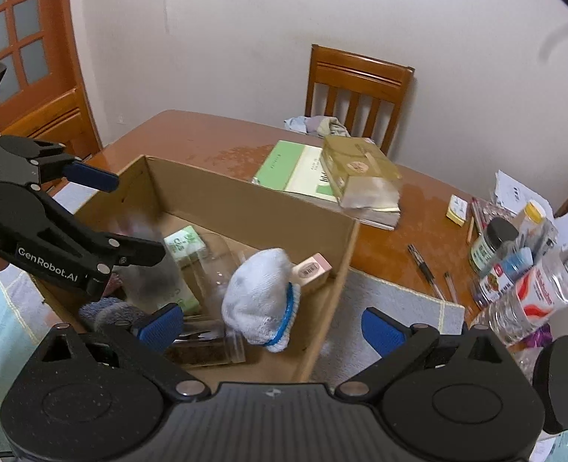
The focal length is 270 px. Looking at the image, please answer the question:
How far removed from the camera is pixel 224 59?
1.076m

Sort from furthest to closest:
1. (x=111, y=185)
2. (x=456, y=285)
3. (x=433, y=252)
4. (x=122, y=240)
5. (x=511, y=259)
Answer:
(x=433, y=252) > (x=456, y=285) > (x=511, y=259) > (x=111, y=185) > (x=122, y=240)

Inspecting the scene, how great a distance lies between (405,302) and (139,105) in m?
1.801

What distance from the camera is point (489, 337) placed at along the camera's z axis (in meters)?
0.071

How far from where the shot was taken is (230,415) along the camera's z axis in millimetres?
46

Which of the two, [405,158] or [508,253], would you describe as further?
[405,158]

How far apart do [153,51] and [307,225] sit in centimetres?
147.3

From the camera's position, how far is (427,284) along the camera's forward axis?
0.351 meters

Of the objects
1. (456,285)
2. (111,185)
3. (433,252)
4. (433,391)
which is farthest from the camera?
(433,252)

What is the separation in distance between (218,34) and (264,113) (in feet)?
1.457

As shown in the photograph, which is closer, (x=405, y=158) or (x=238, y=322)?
(x=238, y=322)

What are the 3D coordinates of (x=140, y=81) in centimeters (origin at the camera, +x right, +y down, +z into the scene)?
(-84.6, -90.9, 132.4)

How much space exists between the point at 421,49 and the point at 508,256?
85.4 cm

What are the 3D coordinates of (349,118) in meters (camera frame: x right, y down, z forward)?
(0.259, -0.441, 1.010)

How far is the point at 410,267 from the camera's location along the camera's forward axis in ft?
1.215

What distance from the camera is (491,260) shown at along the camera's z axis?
31.2 centimetres

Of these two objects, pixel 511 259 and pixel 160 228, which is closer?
pixel 511 259

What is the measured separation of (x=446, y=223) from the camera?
0.441m

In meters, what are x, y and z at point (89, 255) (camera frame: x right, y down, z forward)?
(-0.093, 0.011, 0.109)

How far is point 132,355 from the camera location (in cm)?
6.4

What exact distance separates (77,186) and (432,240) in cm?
67.1

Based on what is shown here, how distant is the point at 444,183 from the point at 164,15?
1419 millimetres

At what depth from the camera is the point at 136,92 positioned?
139.6cm
